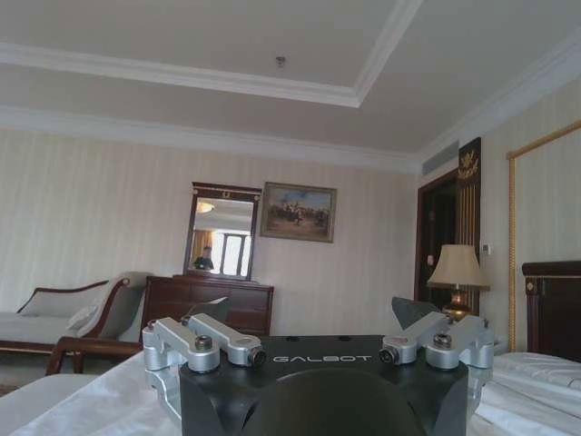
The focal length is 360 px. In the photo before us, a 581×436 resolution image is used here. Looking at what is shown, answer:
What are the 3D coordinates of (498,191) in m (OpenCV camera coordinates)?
(1.562, -0.236, 2.688)

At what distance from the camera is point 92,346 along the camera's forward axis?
175.1 cm

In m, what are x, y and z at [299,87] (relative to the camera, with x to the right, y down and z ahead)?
(0.062, -1.165, 3.091)

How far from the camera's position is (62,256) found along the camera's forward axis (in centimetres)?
366.5

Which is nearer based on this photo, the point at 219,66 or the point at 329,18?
the point at 329,18

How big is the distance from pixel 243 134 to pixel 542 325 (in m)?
3.190

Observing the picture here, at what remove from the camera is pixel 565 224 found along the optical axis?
206.1cm

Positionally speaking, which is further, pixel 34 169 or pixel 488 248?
pixel 34 169

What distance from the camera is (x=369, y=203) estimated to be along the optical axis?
407.6 cm

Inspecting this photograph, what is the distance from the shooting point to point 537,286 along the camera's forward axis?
213.6 cm

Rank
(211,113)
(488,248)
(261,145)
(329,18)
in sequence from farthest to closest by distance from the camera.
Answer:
1. (261,145)
2. (211,113)
3. (488,248)
4. (329,18)

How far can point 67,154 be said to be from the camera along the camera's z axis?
12.546 feet

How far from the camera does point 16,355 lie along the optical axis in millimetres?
3355

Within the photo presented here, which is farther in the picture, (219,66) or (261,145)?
(261,145)

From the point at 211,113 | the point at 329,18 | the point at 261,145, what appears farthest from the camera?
the point at 261,145

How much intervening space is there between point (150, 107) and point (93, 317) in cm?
202.9

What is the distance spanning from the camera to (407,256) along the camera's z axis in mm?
4028

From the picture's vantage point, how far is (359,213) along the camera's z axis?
13.281 feet

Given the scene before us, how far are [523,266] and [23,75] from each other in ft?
13.862

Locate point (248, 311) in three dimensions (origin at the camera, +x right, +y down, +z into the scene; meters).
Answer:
(-0.404, 0.821, 3.320)

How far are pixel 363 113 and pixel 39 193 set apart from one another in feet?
11.202

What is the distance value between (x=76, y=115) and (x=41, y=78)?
0.675 metres

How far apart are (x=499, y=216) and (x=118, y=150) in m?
3.727
